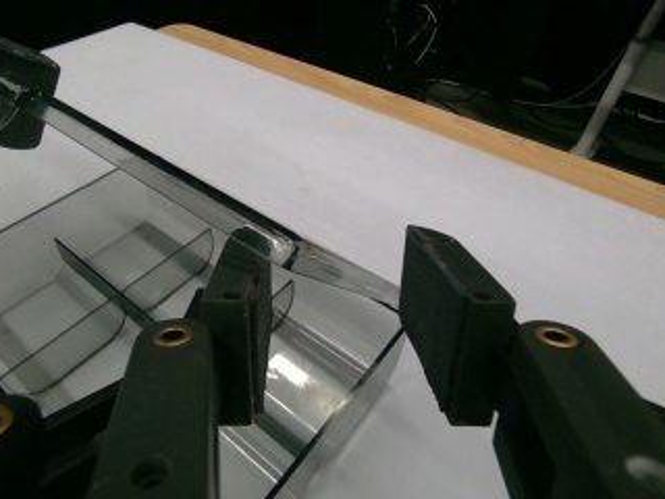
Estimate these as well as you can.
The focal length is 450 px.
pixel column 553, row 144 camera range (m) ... 1.624
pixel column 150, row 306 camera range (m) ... 0.232
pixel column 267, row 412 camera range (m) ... 0.196
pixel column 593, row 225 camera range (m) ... 0.298
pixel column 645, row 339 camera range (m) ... 0.238
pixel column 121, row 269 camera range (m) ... 0.251
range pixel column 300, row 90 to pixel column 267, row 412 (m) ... 0.311
